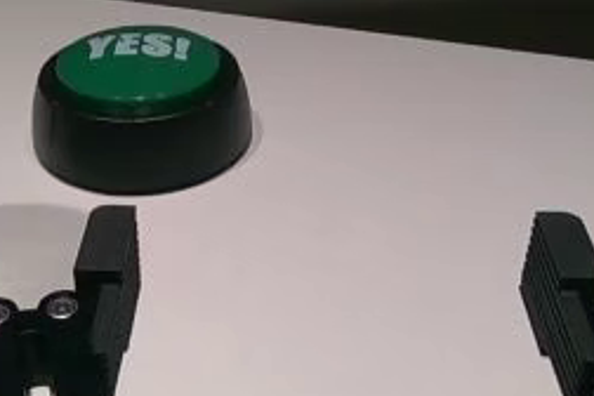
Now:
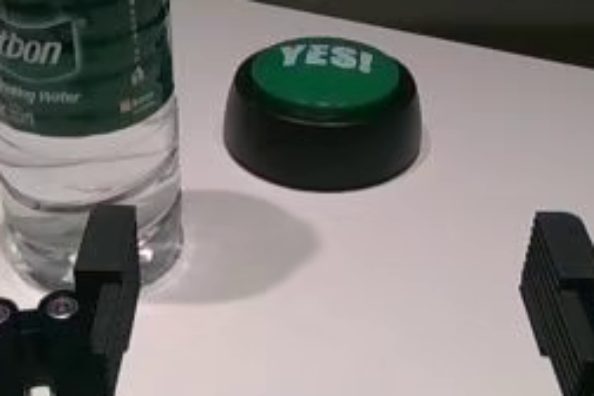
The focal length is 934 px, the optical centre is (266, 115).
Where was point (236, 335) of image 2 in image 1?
hidden
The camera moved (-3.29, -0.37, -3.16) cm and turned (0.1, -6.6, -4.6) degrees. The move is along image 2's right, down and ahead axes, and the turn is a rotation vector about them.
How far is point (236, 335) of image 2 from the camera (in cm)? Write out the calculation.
Same point in image 1: hidden, so can't triangulate
Depth by eye ≈ 33.7 cm
